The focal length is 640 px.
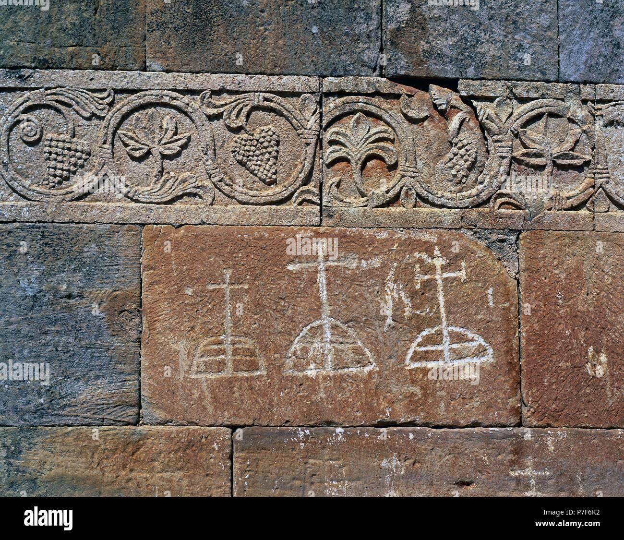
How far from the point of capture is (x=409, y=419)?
11.6 ft

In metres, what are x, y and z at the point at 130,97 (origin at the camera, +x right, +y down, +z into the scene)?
(-1.02, -0.97, 3.62)

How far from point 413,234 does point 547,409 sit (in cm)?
122

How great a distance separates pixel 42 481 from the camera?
3420 mm

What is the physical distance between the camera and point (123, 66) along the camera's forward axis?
3617mm

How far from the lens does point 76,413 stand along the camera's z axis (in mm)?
3467

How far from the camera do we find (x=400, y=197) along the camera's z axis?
3.68 m

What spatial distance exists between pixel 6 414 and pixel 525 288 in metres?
2.92

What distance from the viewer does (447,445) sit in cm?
352

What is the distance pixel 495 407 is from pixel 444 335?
486 mm

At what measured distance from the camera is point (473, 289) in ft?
11.8

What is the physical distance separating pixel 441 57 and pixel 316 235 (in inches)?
49.9

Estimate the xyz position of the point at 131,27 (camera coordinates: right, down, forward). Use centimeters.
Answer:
(-102, -137, 363)

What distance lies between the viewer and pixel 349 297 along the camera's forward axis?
358 cm

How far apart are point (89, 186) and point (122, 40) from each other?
2.77ft

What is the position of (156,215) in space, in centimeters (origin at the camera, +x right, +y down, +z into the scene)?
(-86, -30, 357)

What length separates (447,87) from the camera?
3.73m

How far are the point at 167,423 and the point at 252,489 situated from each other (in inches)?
22.8
